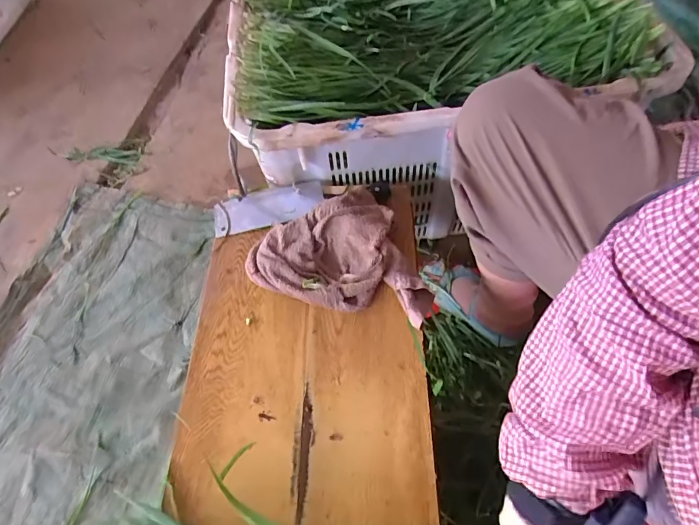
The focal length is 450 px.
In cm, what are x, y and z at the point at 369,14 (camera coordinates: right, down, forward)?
(3.5, -44.5, 80.3)

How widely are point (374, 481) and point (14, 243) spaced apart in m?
1.023

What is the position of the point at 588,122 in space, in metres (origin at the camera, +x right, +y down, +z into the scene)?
(0.232, -0.136, 0.432)

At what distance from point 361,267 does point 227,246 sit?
210 mm

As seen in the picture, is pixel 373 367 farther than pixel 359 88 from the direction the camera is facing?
No

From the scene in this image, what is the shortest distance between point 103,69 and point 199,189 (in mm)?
737

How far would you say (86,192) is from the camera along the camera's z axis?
110.4 centimetres

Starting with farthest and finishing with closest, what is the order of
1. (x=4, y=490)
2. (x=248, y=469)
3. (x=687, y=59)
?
(x=4, y=490)
(x=687, y=59)
(x=248, y=469)

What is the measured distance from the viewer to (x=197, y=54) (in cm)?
148.8

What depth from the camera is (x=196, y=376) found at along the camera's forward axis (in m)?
0.565

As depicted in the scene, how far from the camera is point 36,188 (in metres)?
1.127

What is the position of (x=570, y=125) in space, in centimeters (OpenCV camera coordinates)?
(21.6, -13.4, 43.7)

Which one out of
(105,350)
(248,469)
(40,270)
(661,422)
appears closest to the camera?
(661,422)

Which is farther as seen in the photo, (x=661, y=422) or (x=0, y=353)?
(x=0, y=353)

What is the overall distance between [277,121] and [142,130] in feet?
2.757

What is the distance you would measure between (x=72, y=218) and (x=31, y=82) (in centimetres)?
69.0

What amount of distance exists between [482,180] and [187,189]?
2.669ft

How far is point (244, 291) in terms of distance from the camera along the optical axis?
0.623 metres

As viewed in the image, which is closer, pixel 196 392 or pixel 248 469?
pixel 248 469

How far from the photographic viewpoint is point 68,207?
1079 mm

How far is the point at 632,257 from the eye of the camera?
1.007ft

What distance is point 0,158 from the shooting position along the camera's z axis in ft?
3.978

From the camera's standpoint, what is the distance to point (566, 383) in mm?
344
